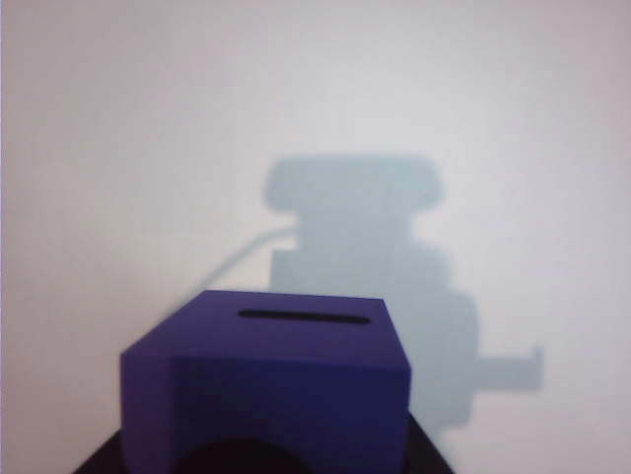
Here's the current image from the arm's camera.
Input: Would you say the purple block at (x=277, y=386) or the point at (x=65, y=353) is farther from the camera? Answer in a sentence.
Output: My answer is the point at (x=65, y=353).
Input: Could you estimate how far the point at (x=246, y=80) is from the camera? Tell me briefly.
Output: Looks like 23.2 centimeters.
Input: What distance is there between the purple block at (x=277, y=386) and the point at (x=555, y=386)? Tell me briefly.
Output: About 19.3 centimeters, straight-line.
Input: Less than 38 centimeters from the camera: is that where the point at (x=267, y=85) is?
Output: Yes.
